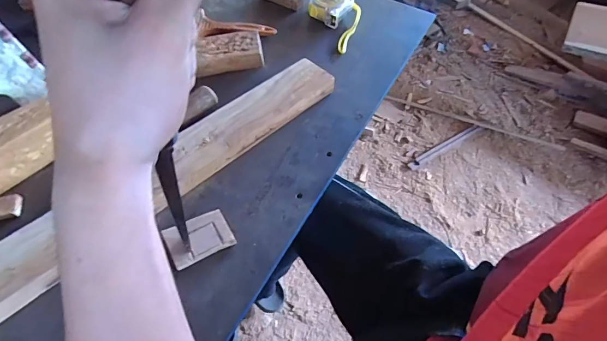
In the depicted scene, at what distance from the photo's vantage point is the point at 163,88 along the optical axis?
159 mm

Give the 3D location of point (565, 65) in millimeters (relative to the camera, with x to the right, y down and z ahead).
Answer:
(1201, -483, 1628)

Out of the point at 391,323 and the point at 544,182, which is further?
the point at 544,182

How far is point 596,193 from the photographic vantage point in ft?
4.268

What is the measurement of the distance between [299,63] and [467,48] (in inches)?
60.34

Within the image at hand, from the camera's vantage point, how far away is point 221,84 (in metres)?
0.522

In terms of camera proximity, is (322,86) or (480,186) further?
(480,186)

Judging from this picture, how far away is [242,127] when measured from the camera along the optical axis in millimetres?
436

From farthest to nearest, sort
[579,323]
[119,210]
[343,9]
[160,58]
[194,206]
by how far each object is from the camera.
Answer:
[343,9]
[194,206]
[579,323]
[119,210]
[160,58]

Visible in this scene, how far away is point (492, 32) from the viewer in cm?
180.4

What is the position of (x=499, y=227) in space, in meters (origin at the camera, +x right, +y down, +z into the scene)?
(0.653, 0.190, 1.219)

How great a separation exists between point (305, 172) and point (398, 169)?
983 millimetres

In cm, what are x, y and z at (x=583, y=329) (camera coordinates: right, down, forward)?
(16.0, 9.1, 21.0)

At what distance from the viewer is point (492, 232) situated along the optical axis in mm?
1210

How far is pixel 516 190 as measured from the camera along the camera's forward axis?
51.82 inches

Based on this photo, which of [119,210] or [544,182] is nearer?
[119,210]

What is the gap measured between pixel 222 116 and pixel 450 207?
1.036m

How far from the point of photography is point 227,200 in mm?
416

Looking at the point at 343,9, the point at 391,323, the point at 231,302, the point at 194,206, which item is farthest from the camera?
the point at 343,9

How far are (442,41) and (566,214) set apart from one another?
1.000m

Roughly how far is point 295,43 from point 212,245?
0.335 metres

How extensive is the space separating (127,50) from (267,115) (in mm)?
308

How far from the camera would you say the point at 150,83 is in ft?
0.509
